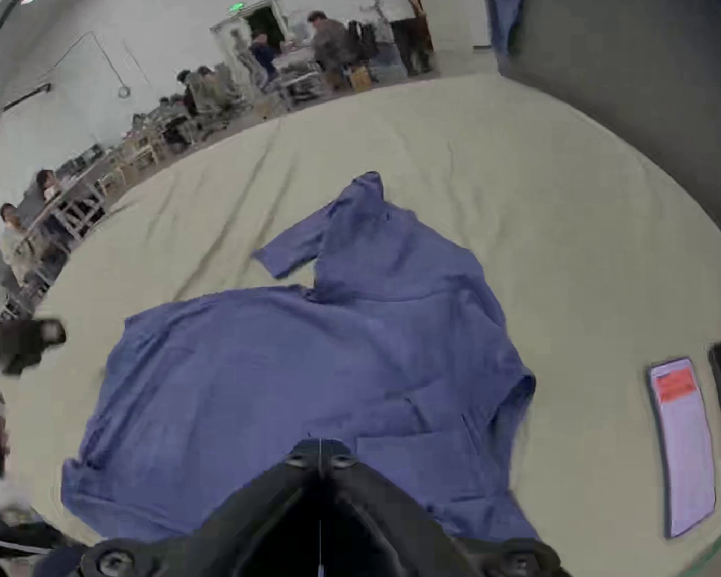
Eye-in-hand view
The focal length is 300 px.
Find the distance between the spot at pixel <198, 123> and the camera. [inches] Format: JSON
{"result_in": 151.1}
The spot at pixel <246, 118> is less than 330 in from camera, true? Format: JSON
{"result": true}
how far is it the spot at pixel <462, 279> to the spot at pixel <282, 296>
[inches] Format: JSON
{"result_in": 8.4}
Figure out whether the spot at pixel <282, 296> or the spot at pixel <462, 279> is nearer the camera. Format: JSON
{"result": "spot at pixel <462, 279>"}
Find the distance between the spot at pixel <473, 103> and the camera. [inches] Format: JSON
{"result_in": 28.1}
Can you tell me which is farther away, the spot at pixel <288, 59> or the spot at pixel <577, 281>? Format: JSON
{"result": "spot at pixel <288, 59>"}
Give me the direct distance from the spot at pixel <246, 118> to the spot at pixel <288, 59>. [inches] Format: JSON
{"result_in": 70.3}
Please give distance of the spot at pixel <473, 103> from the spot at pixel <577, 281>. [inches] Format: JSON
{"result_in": 26.5}
